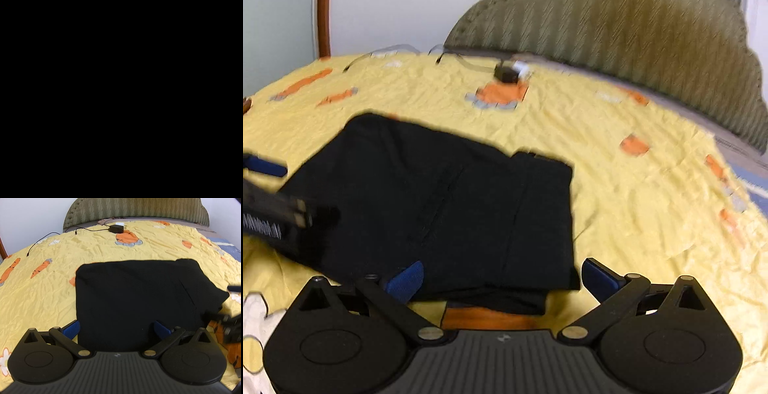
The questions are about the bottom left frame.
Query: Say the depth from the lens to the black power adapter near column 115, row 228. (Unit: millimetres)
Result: 469mm
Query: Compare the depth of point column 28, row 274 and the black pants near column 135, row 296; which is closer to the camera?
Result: the black pants near column 135, row 296
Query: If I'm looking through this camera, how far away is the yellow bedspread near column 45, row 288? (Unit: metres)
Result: 0.240m
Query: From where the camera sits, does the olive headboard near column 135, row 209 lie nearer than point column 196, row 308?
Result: no
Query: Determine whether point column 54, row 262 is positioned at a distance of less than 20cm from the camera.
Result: no
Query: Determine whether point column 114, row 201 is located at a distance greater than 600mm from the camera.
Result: yes
